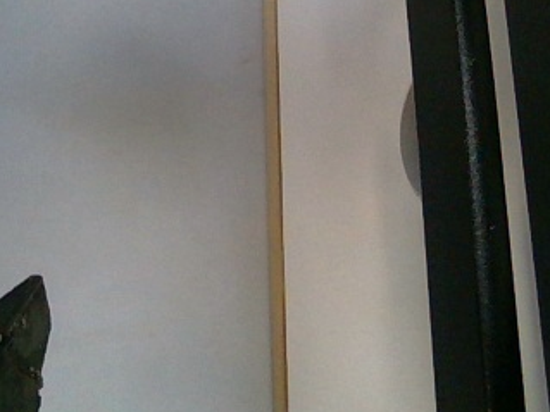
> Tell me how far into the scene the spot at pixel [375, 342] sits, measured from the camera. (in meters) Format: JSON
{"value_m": 0.192}
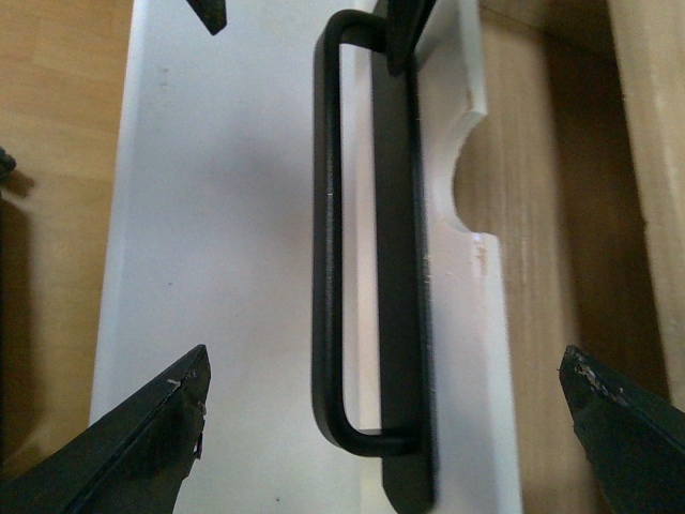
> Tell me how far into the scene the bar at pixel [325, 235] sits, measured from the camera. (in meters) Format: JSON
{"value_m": 0.141}
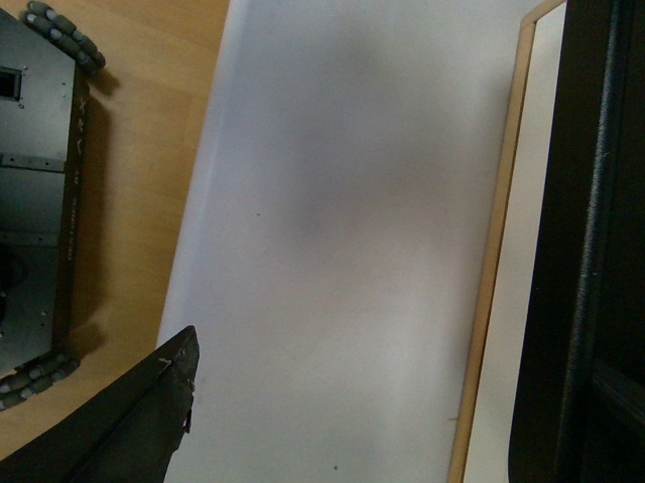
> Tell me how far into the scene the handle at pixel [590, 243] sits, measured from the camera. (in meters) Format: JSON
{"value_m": 0.084}
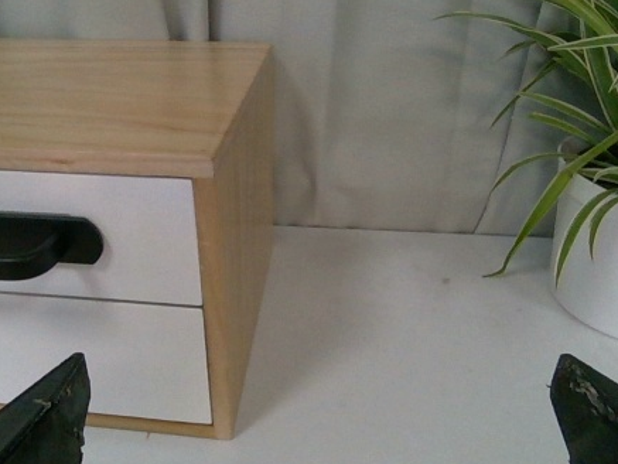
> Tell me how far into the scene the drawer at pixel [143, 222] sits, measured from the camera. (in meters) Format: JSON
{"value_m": 0.287}
